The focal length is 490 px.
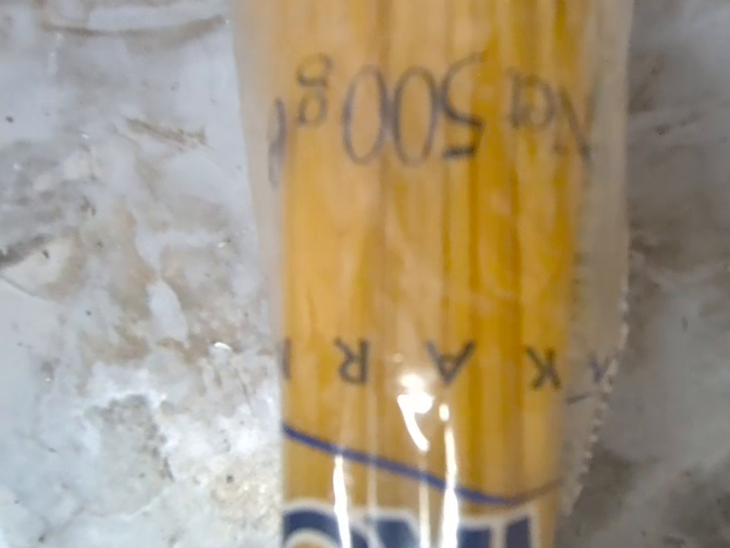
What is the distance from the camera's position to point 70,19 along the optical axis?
12.4 cm

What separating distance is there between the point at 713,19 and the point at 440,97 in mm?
80

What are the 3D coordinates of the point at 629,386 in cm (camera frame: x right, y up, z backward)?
(5.4, -2.1, -9.3)

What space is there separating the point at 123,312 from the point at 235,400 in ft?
0.102

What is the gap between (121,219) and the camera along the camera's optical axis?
0.117 m

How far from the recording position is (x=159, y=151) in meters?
0.117

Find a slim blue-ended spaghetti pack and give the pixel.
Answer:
(437,243)

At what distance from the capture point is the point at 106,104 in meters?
0.120

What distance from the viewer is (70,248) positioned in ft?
0.391

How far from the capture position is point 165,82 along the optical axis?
0.387ft

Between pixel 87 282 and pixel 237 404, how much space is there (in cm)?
4.2

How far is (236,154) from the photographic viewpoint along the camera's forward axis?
113mm

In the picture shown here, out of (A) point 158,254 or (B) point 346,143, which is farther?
(A) point 158,254

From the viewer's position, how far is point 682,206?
0.095 m

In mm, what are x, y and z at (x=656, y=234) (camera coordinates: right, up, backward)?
(59, 7, -95)

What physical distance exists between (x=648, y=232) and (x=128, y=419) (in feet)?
0.382

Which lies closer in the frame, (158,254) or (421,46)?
(421,46)

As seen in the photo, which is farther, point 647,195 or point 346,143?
point 647,195
